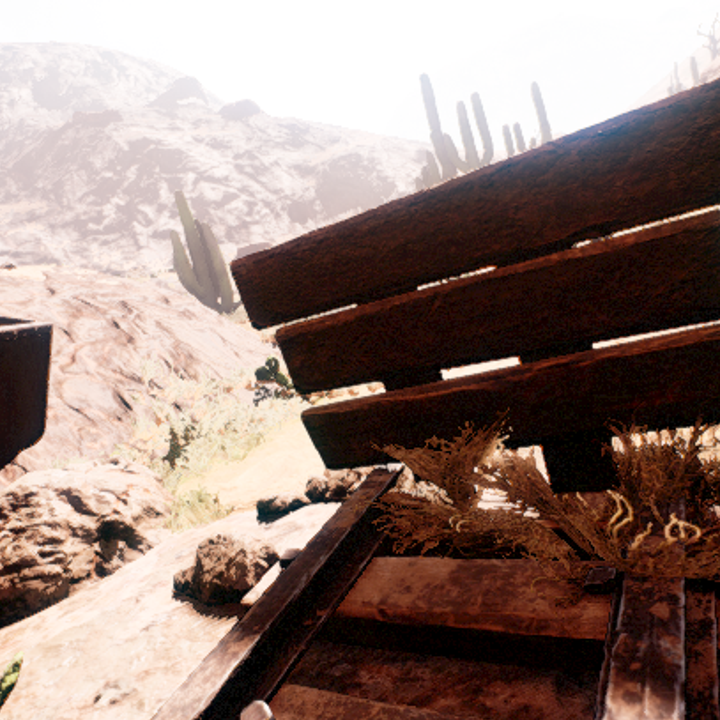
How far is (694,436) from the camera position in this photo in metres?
0.99

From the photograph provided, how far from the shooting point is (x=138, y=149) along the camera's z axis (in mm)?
55198

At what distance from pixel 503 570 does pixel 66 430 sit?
11.9 ft

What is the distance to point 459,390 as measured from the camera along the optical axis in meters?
1.37

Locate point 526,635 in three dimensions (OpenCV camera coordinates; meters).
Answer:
(0.30, 0.50, 0.98)

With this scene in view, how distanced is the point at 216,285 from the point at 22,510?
57.5 feet

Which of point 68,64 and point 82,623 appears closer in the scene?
point 82,623

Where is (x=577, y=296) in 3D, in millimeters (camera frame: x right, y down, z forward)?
(445, -124, 1182)

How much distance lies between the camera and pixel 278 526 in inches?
88.2

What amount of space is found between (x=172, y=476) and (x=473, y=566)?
266 cm

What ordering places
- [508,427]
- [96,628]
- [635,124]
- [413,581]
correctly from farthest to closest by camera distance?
[96,628] > [508,427] > [413,581] > [635,124]

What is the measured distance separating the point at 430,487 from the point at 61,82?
289 ft

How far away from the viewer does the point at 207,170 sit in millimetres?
52739

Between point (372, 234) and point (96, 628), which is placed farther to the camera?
point (96, 628)

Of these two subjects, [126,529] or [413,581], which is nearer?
[413,581]

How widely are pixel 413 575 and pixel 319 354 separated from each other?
62 cm

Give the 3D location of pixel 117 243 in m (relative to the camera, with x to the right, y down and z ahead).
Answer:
(-19.84, -9.32, 47.61)

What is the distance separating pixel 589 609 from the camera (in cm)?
97

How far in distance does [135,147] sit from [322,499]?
198ft

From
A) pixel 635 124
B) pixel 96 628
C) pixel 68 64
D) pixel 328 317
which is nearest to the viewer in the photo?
pixel 635 124

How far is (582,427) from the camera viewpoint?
49.7 inches

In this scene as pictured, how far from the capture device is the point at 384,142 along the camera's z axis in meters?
57.2

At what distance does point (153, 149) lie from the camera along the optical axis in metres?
55.1
